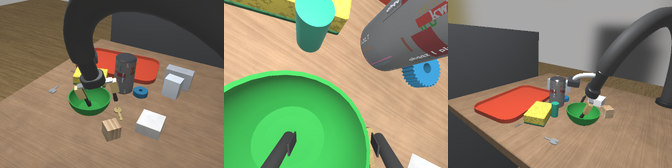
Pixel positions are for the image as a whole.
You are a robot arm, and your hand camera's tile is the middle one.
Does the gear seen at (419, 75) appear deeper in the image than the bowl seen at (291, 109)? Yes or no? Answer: Yes.
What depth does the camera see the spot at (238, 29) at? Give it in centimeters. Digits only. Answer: 11.4
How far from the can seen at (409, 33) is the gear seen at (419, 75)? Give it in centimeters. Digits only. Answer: 8.7
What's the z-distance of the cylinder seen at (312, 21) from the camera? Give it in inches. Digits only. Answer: 3.2
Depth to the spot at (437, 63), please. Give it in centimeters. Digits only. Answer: 16.2
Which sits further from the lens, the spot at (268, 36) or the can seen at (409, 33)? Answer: spot at (268, 36)
